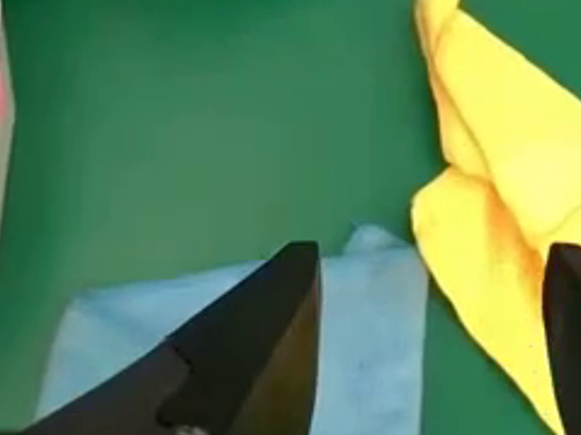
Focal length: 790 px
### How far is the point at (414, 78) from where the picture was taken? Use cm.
about 42.4 cm

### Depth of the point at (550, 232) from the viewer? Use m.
about 0.368 m

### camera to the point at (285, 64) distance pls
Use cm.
about 41.6 cm

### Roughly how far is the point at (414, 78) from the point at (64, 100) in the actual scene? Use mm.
about 183 mm

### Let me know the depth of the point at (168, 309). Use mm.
about 354 mm

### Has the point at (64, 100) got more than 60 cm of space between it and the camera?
no

